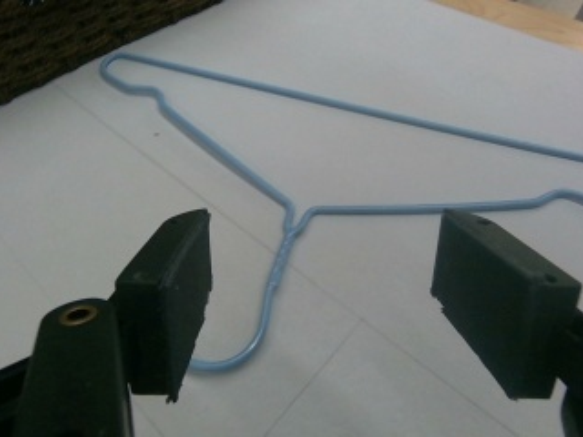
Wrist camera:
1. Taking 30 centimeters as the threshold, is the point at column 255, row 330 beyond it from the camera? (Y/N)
N.
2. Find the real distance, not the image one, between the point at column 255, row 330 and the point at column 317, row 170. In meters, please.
0.106 meters.
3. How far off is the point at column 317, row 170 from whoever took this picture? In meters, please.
0.242 meters.
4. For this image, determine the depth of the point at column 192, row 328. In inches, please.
3.3 inches.
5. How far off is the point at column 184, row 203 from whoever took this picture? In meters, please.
0.227 meters.
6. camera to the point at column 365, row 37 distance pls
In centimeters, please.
33.1 centimeters.
